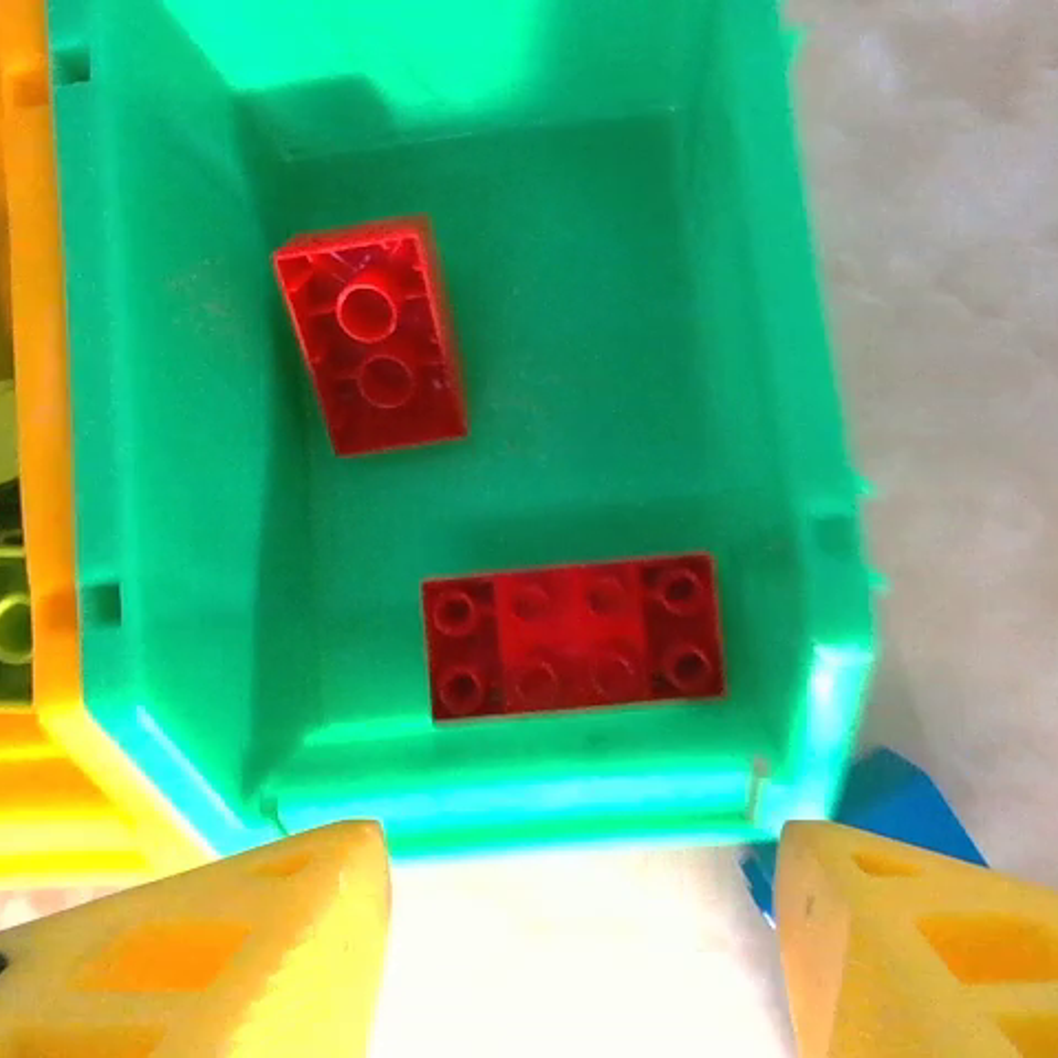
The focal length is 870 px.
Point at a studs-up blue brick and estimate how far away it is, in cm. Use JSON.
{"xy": [893, 803], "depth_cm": 17.1}
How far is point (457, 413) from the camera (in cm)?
20.0
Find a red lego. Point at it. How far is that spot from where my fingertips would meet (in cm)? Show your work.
Where the fingertips would meet: at (583, 865), depth ~ 9.3 cm
Red lego: at (364, 296), depth ~ 19.0 cm
Ahead = object depth - fingertip depth = 19.0 - 9.3 = 9.7 cm
Right of the fingertips ~ -4.7 cm
Down from the fingertips ~ -8.8 cm
Total distance = sqrt(ahead**2 + right**2 + down**2) = sqrt(9.7**2 + (-4.7)**2 + (-8.8)**2) = 13.9 cm
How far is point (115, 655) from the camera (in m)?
0.13
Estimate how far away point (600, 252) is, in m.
0.21
